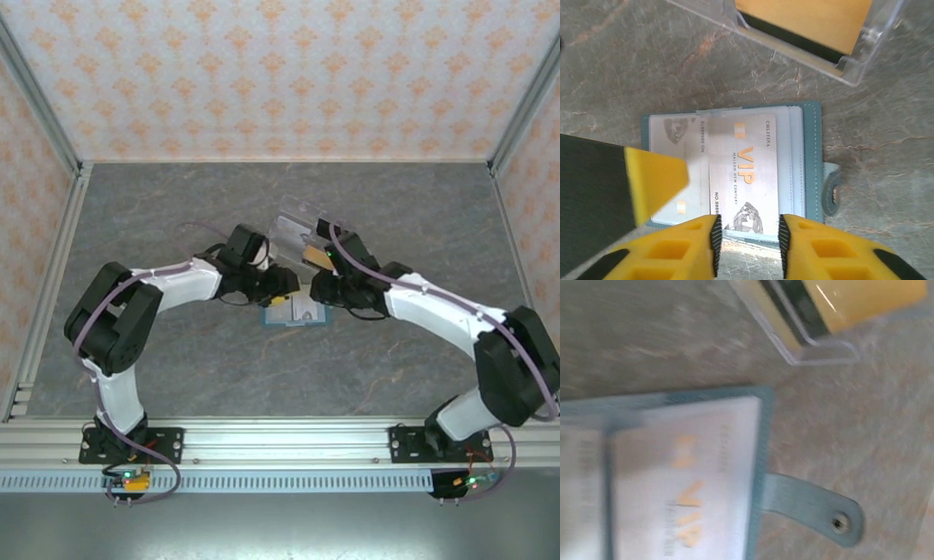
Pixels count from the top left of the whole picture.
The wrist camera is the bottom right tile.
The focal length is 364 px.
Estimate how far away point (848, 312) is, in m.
0.143
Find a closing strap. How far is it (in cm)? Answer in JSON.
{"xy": [816, 510], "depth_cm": 16.3}
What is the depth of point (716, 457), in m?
0.140
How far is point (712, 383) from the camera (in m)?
0.139
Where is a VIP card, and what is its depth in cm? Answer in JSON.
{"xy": [686, 520], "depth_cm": 13.7}
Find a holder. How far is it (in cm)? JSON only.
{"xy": [594, 414], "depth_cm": 10.1}
